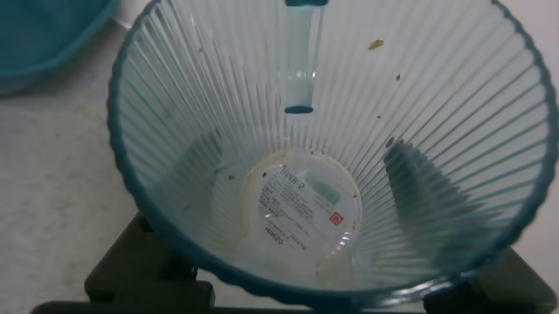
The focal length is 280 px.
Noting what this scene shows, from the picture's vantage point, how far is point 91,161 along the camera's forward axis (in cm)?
27.5

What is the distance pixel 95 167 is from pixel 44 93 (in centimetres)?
8.6

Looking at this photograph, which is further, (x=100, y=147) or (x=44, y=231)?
(x=100, y=147)

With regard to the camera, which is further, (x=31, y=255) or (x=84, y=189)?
(x=84, y=189)

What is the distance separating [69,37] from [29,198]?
16.9 cm

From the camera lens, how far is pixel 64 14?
0.966 ft

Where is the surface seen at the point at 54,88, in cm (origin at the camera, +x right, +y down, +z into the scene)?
(-22.2, -7.1, 27.9)

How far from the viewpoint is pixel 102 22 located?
10.08 inches

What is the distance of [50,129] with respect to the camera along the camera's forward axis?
0.863 ft

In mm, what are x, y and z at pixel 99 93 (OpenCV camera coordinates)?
(-195, -73, 307)

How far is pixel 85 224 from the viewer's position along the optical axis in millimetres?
251

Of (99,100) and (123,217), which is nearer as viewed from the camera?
(123,217)

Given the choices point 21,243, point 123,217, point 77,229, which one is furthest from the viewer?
point 123,217

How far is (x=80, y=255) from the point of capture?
24.1 cm

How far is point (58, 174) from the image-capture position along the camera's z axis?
9.99 inches

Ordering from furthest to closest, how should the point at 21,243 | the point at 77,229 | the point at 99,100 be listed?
the point at 99,100 > the point at 77,229 > the point at 21,243

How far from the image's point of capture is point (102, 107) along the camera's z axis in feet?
0.998

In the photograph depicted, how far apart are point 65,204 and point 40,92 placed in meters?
0.114

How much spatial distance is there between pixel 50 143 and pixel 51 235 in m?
0.085

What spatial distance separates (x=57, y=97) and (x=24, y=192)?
3.95 inches

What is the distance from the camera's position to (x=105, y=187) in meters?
0.274

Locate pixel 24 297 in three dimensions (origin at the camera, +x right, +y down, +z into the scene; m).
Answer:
(-0.188, 0.103, 0.209)

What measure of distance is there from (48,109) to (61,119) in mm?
14
